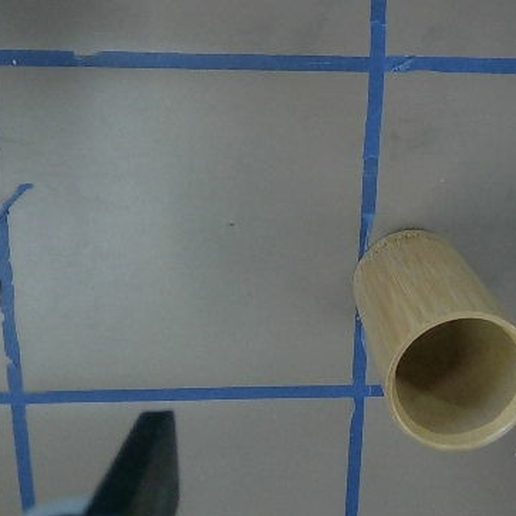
* **the cylinder @ <455, 366> grip opening (millimetres):** 76
* **true length of the cylinder @ <455, 366> (millimetres):** 143
